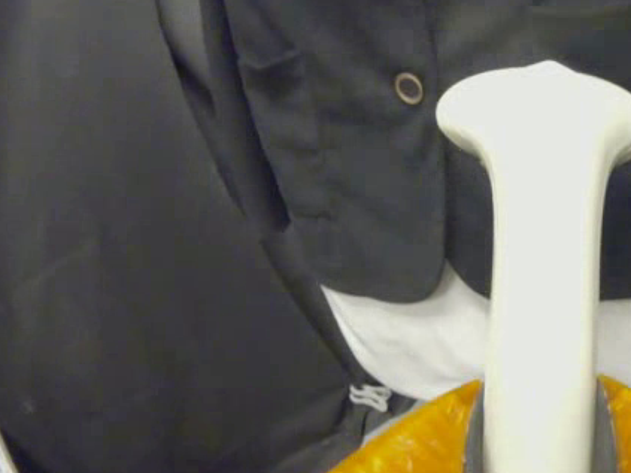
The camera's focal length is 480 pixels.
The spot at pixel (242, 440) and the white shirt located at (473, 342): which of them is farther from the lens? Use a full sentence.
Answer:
Ranking the spot at pixel (242, 440) and the white shirt located at (473, 342) by depth, the farther comes out as the spot at pixel (242, 440).
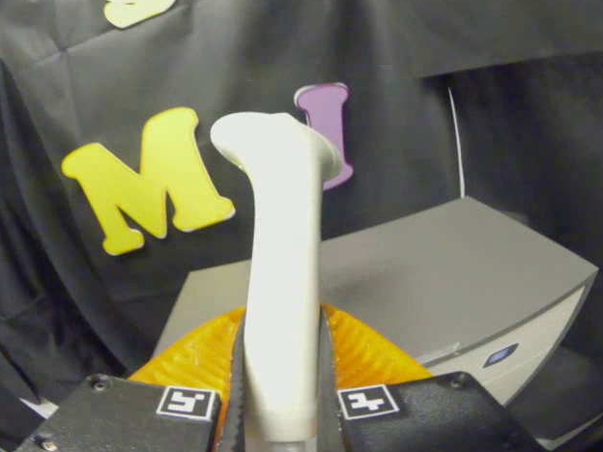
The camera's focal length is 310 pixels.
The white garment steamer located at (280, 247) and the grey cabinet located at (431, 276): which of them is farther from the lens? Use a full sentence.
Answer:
Ranking the white garment steamer located at (280, 247) and the grey cabinet located at (431, 276) by depth, the farther comes out as the grey cabinet.
